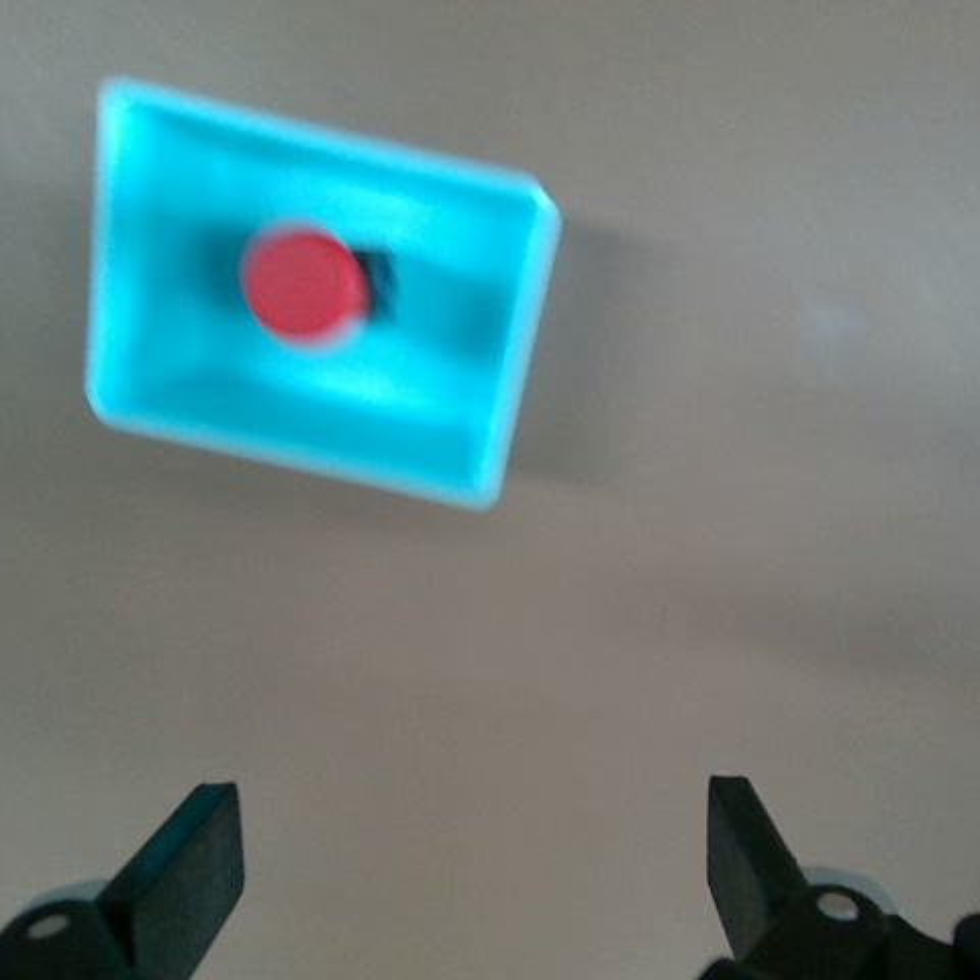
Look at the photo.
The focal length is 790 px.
Input: Would moving the gripper left take it toward the red button?
a) No b) Yes
Output: b
Input: What's the sideways direction that gets the gripper clear of the blue bin at (407,407)?
a) right b) left
Output: a
